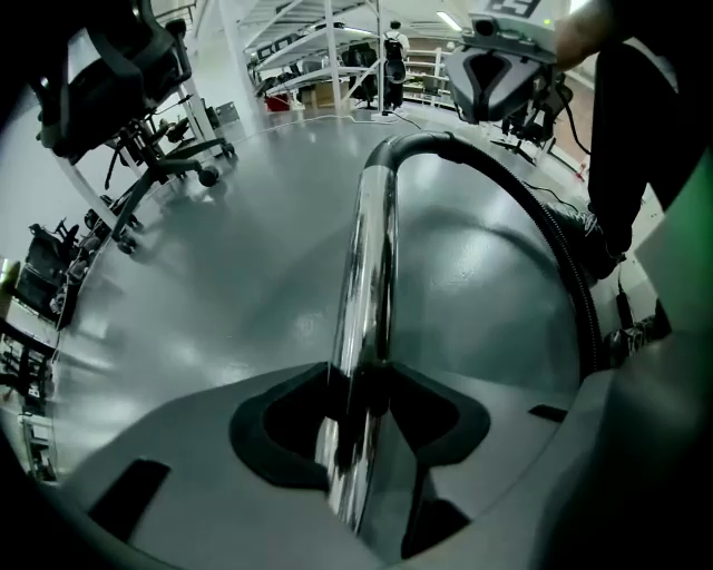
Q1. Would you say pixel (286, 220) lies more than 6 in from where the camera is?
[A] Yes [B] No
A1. A

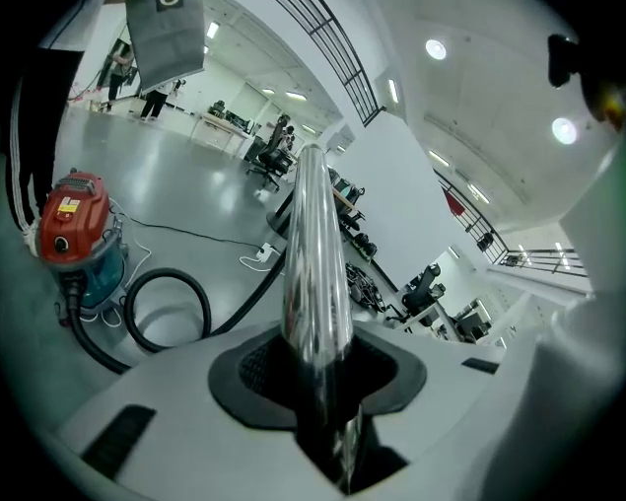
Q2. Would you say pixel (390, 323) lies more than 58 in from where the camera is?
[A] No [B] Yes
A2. B

